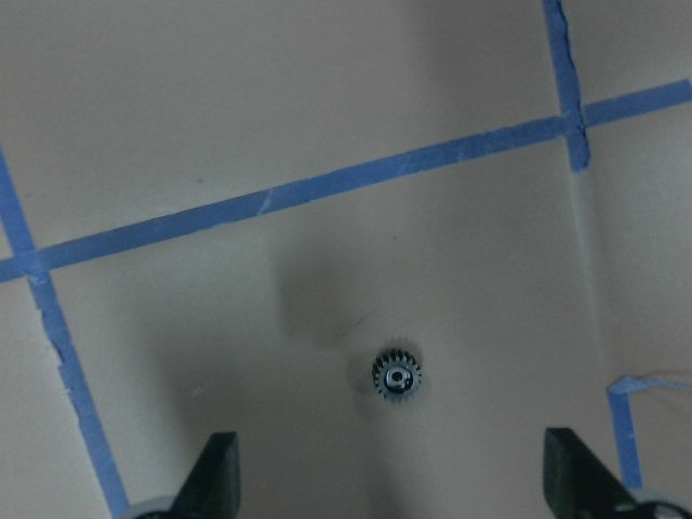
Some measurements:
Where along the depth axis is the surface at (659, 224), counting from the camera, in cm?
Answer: Approximately 22.5 centimeters
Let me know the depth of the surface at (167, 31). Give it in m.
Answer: Approximately 0.200 meters
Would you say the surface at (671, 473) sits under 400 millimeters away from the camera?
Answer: Yep
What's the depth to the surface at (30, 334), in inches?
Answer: Approximately 8.4 inches
